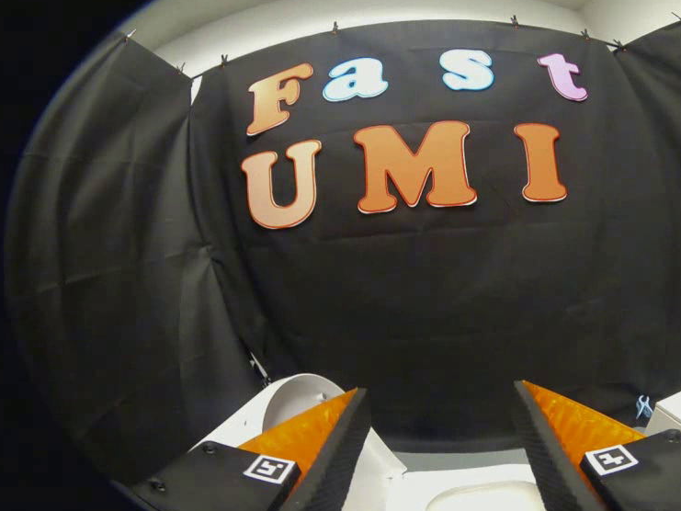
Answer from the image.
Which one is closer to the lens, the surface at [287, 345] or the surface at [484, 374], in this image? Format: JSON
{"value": "surface at [484, 374]"}

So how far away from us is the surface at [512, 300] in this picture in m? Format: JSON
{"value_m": 0.864}

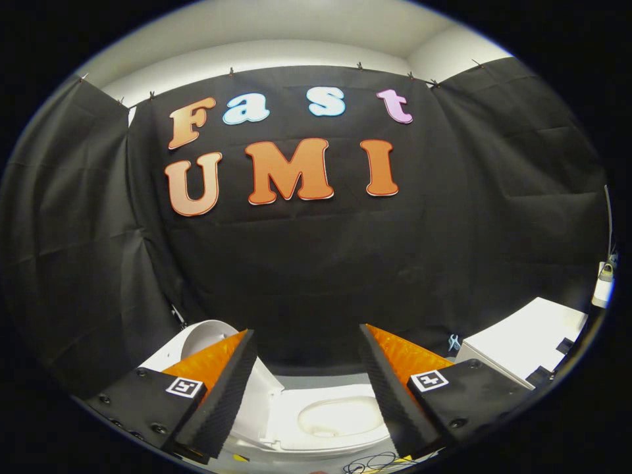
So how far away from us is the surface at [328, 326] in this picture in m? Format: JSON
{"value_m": 1.077}

